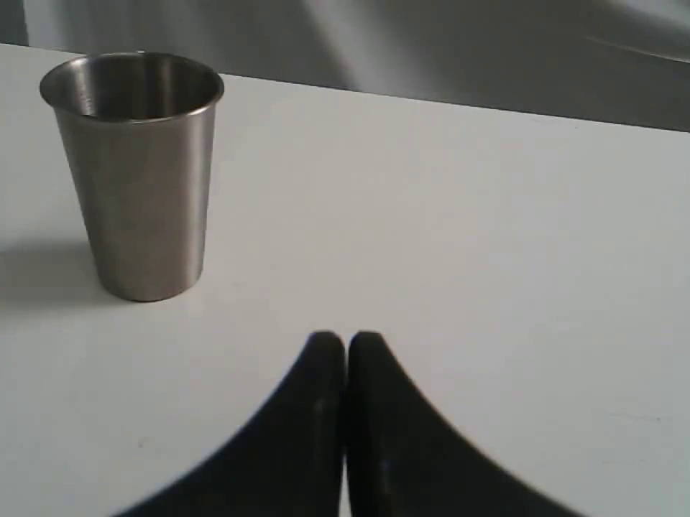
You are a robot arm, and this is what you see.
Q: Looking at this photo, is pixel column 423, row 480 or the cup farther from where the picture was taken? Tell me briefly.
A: Probably the cup.
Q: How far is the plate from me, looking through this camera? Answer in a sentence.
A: The camera can't see the plate from here.
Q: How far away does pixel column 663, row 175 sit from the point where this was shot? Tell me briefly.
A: Looks like 0.61 m.
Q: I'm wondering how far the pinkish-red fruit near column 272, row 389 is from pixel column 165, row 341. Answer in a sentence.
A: I can't see the pinkish-red fruit here.
